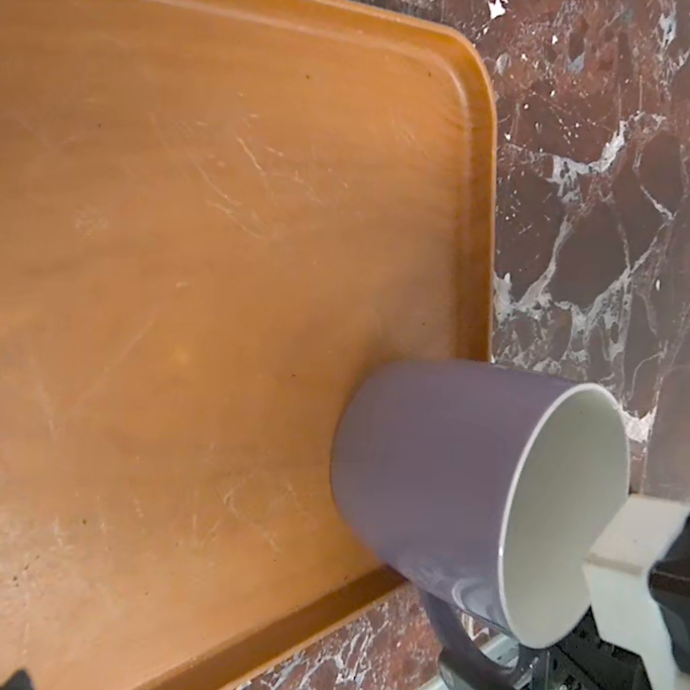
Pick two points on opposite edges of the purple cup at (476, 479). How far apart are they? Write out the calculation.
Real size ≈ 7.8 cm
Opposite edges: (433, 595), (517, 371)
Size in pixels = sqrt((517 - 433)^2 + (595 - 371)^2) = 239 px
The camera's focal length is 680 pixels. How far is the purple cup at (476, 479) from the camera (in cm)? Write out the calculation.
Depth = focal length * real size / size in pixels = 680 * 7.8 / 239 = 22.2 cm
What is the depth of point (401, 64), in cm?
27.6
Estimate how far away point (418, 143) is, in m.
0.288
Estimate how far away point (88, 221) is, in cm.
19.6
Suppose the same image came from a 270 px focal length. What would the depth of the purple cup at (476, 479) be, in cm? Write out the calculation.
Depth = focal length * real size / size in pixels = 270 * 7.8 / 239 = 8.8 cm
